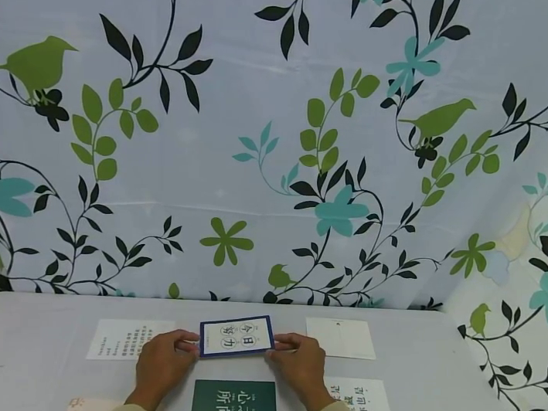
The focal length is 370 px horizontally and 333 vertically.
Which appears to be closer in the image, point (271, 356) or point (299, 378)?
point (299, 378)

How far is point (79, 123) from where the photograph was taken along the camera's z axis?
1.775ft

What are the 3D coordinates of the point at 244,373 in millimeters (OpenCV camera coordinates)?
(-54, 344, 671)

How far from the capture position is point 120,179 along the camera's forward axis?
0.606 metres

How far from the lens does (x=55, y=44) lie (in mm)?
477

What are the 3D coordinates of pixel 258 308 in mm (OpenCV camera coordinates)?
(-34, 250, 801)

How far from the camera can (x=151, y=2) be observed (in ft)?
1.518

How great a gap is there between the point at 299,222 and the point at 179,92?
1.065ft

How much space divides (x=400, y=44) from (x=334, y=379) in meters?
0.648

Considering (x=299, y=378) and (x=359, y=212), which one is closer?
(x=299, y=378)

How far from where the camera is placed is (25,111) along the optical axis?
52.1cm

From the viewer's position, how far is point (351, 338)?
778 millimetres

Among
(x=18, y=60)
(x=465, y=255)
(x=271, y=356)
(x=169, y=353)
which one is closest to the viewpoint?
(x=18, y=60)

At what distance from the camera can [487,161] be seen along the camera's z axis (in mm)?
642

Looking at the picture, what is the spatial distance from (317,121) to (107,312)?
580 millimetres

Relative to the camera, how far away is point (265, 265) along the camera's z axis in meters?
0.765

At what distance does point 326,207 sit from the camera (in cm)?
68.4

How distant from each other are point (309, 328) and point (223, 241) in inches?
11.05

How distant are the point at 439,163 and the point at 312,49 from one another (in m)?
0.309

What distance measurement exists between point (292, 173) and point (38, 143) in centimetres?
38.2

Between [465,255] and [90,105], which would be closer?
[90,105]

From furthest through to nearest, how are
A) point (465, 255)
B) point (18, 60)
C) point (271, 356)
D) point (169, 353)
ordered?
point (465, 255)
point (271, 356)
point (169, 353)
point (18, 60)

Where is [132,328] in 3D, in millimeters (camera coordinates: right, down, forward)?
(-273, 265, 717)
